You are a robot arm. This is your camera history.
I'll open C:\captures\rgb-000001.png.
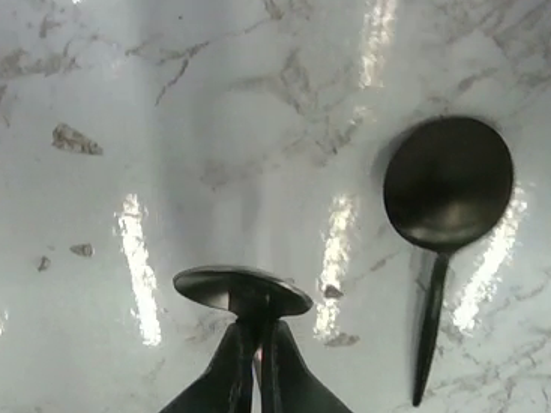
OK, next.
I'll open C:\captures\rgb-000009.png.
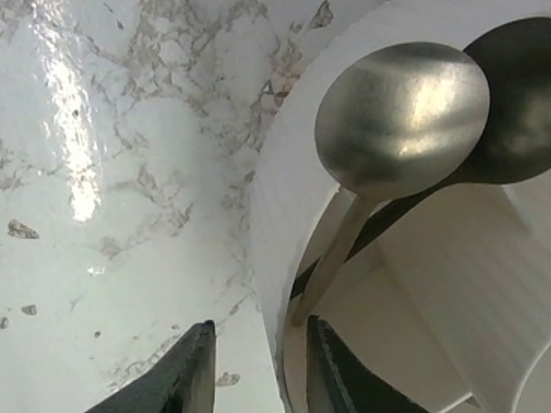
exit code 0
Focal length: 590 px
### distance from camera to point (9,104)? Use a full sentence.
The estimated depth of point (9,104) from the camera is 7.6 inches.

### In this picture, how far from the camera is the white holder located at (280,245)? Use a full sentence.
The white holder located at (280,245) is at a depth of 5.2 inches.

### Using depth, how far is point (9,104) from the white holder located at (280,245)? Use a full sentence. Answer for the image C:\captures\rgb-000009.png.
The straight-line distance between point (9,104) and the white holder located at (280,245) is 4.5 inches.

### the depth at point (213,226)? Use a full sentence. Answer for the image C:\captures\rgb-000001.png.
Looking through the camera, point (213,226) is about 5.8 inches away.

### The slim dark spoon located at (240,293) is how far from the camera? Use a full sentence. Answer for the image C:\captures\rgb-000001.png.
The slim dark spoon located at (240,293) sits 5.3 inches from the camera.

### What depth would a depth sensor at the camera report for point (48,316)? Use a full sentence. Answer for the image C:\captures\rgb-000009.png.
Point (48,316) lies at roughly 8.8 inches from the camera.

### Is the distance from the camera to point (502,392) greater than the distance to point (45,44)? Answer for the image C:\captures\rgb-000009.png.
no

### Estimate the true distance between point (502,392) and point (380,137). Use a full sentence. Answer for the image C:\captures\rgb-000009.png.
A string stretched from point (502,392) to point (380,137) would measure 2.3 inches.

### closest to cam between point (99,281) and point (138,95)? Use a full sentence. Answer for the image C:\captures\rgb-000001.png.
Measured from the camera, the closer of point (99,281) and point (138,95) is point (138,95).

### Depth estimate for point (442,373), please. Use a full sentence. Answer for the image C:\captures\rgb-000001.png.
The depth at point (442,373) is 8.1 inches.

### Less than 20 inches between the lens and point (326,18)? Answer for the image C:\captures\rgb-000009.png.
yes

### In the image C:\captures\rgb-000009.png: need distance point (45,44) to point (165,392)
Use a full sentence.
Between point (45,44) and point (165,392), the distance is 5.3 inches.

